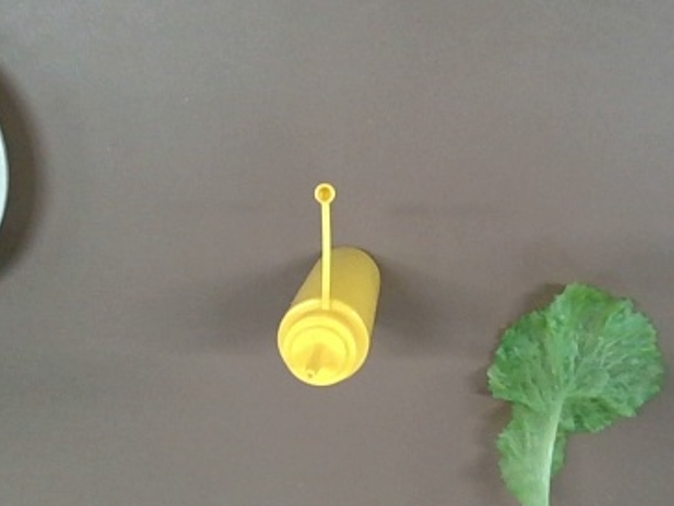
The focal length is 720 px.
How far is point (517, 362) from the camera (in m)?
0.52
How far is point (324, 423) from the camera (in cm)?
53.8
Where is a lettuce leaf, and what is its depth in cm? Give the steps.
Location: (578, 362)
Endpoints: (500, 457), (631, 303)
Size in pixels = √((631 - 500)² + (457 - 303)²) = 202 px
Actual size ≈ 14.4 cm
Depth = focal length · actual size / size in pixels = 720 · 14.4 / 202 = 51.3 cm
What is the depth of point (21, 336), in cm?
52.2
